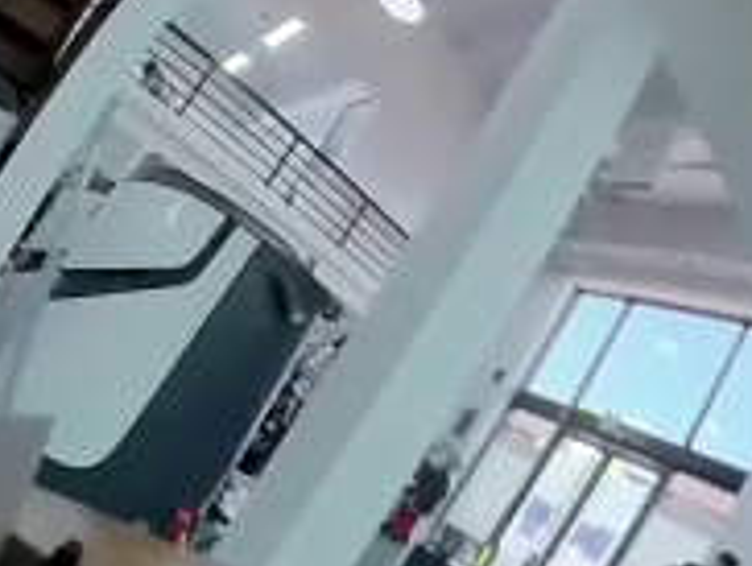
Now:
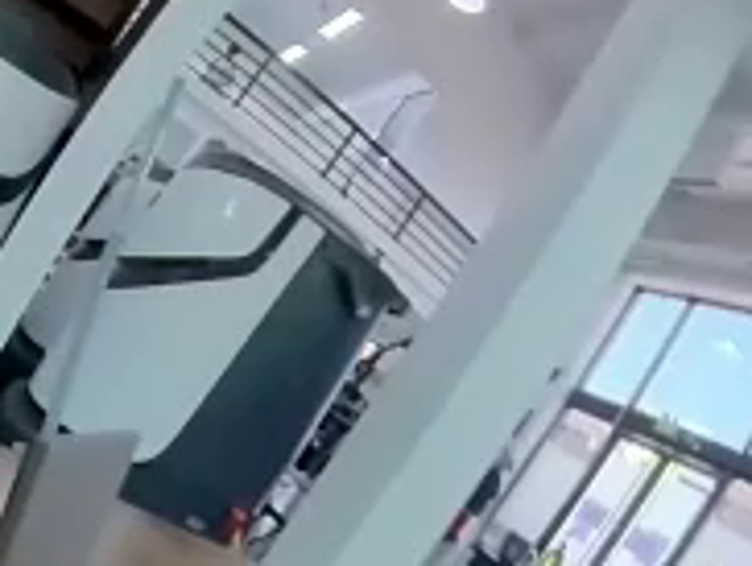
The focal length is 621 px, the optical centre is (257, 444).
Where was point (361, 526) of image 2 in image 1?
[299, 521]
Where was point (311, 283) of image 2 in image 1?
[248, 290]
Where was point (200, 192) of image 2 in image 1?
[139, 203]
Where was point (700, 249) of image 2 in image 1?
[635, 250]
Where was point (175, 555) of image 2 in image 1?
[125, 549]
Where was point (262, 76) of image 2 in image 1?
[205, 85]
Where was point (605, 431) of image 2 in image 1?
[550, 430]
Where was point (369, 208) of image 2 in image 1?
[313, 214]
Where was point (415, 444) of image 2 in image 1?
[347, 441]
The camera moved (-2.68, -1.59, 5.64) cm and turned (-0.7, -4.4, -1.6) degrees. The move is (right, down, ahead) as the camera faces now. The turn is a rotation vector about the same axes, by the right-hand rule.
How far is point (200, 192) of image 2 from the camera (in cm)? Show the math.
Match in image 1: (139, 203)
Lens distortion: too large to triangulate
Depth by eye ≈ 147.0 cm
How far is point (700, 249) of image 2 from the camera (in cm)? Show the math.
Match in image 1: (635, 250)
Lens distortion: too large to triangulate
Depth by eye ≈ 626.0 cm
